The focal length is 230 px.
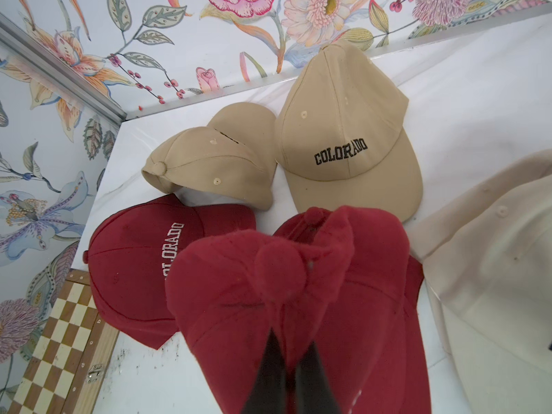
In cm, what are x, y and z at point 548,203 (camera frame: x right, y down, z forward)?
(19.7, -0.2, 15.6)

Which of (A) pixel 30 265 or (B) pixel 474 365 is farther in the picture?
(A) pixel 30 265

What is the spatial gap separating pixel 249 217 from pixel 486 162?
0.309m

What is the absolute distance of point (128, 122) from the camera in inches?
21.59

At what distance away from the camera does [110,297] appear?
285 millimetres

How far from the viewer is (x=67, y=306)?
382mm

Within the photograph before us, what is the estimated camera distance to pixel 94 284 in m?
0.294

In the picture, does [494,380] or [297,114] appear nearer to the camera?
[494,380]

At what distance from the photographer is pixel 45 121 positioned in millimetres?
481

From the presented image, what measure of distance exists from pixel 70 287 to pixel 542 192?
1.924ft

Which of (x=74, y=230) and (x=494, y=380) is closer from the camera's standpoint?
(x=494, y=380)

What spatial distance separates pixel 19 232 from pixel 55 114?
225mm

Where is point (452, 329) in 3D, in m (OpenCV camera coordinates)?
(0.166, 0.107, 0.212)

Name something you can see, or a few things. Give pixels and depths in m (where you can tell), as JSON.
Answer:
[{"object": "cream caps", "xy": [523, 257], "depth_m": 0.163}, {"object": "collapsed tan cap", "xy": [215, 161], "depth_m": 0.291}, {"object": "held red cap", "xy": [245, 286]}, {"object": "upright tan cap", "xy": [340, 125], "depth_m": 0.259}]

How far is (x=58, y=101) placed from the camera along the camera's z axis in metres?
0.502

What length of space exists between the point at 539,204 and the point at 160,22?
21.73 inches

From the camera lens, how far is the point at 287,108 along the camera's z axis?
0.289 metres

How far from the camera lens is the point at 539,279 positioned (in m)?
0.156
